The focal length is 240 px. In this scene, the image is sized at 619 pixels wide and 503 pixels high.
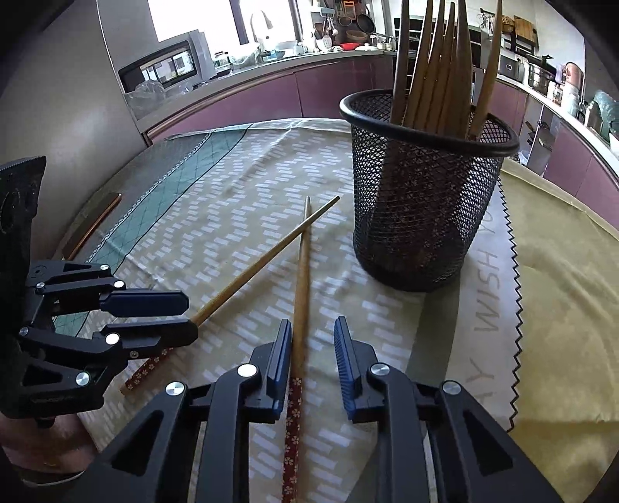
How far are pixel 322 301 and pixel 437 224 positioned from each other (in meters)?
0.08

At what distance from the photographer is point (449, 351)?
0.352 ft

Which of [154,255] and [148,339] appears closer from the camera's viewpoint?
[148,339]

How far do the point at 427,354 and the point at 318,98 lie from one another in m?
1.31

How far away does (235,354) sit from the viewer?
127 millimetres

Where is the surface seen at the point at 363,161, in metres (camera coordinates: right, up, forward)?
(0.024, 0.048, 0.098)

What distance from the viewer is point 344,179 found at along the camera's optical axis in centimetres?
21.1

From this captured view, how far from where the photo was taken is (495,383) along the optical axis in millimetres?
89

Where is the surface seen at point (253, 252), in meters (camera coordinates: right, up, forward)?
(-0.042, 0.011, 0.172)

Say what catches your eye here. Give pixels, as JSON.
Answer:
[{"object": "black mesh holder", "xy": [422, 209]}]

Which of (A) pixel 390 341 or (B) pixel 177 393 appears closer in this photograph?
(B) pixel 177 393

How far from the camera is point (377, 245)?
0.13 meters

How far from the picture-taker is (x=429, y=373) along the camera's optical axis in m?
0.10

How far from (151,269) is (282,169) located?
0.17 metres

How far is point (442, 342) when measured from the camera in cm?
11.1

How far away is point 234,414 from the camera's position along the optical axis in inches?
2.14

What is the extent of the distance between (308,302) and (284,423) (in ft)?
0.23

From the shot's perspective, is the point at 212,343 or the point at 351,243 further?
the point at 351,243
